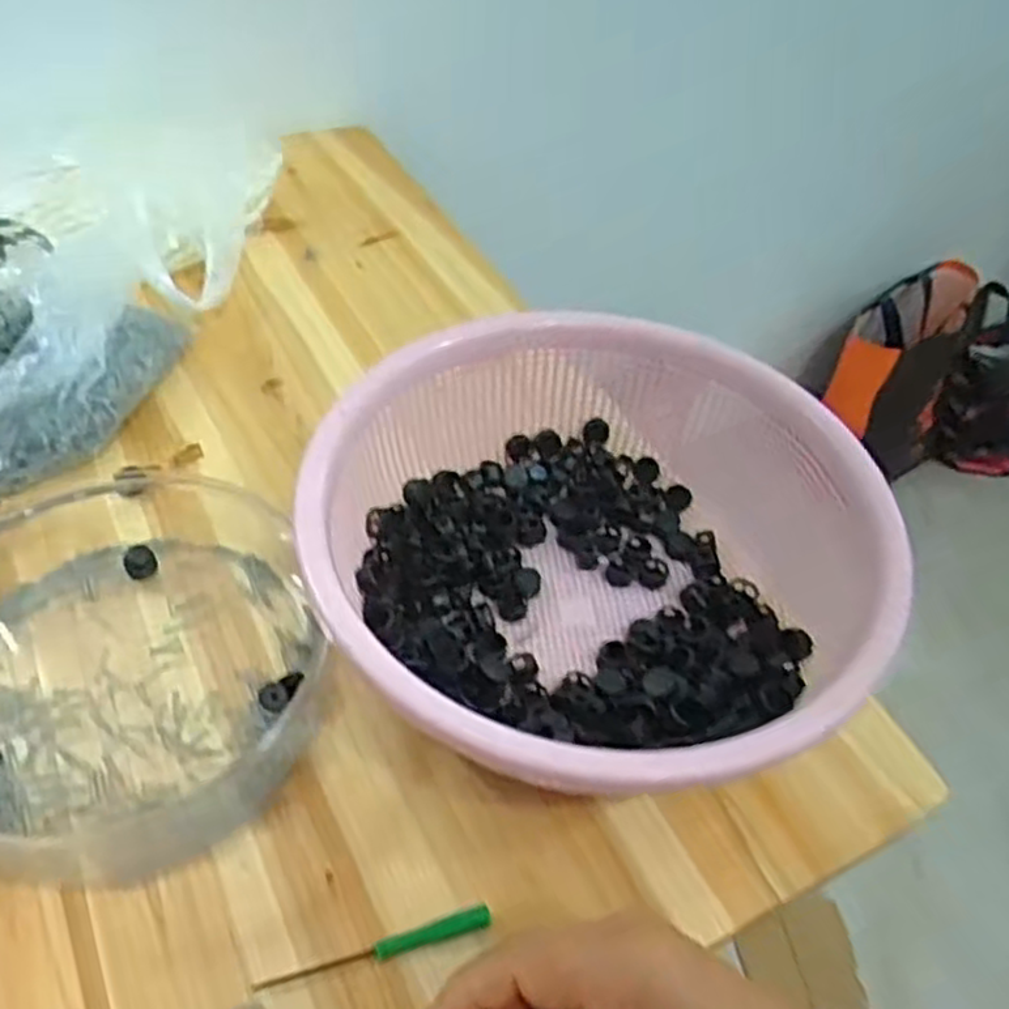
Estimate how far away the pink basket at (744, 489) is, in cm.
45.6
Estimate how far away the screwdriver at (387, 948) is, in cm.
37.2
